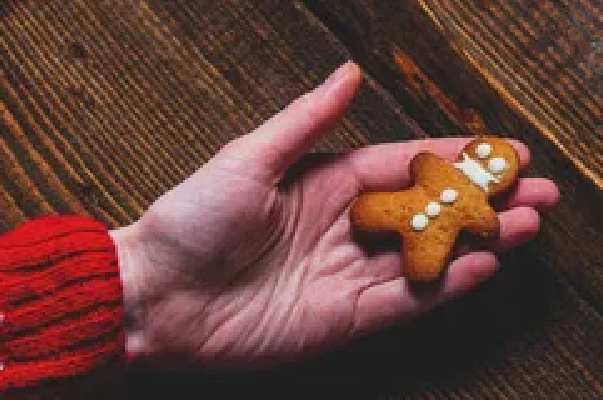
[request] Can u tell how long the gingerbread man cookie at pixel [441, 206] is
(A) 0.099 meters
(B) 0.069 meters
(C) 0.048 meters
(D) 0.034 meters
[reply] B
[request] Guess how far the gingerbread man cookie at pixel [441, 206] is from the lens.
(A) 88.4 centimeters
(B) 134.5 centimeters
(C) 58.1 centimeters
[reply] A
